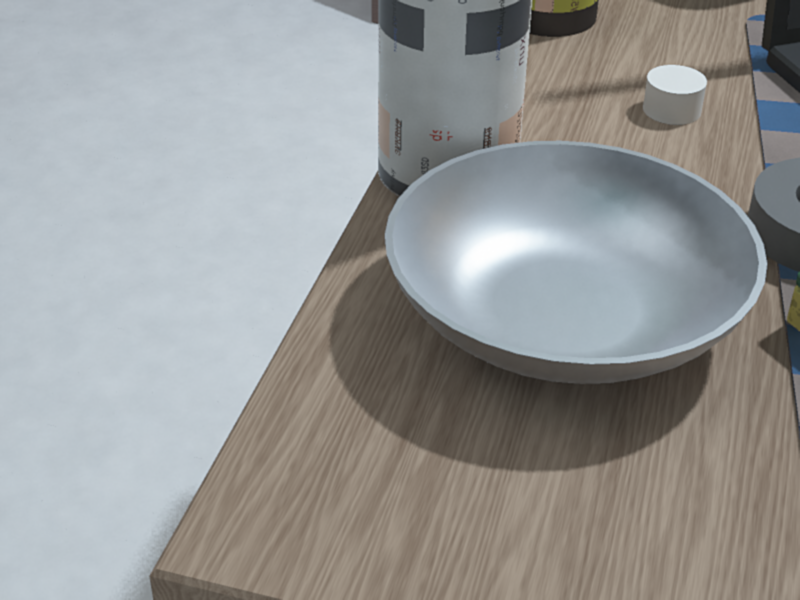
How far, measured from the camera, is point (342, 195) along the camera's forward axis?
5.784 feet

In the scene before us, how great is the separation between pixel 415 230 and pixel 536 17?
238 millimetres

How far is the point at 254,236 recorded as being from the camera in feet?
5.529

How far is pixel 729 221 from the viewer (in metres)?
0.532

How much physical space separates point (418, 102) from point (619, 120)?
14.5 centimetres

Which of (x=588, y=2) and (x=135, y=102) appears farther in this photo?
(x=135, y=102)

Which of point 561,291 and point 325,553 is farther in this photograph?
point 561,291

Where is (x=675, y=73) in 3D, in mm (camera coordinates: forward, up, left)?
(660, 116, -140)

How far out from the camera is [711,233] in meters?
0.539

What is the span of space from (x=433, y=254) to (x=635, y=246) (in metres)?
0.089

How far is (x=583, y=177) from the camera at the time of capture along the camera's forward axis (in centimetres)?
57.1

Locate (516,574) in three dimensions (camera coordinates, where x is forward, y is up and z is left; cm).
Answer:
(42.6, -9.0, -3.8)

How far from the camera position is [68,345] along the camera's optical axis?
4.953 ft

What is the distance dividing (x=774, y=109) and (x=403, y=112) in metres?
0.216

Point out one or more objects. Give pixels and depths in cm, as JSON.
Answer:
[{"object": "bowl", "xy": [574, 260], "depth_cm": 55.7}]

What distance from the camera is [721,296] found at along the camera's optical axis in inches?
20.30

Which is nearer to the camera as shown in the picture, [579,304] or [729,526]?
[729,526]

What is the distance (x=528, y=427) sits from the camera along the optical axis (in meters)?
0.481
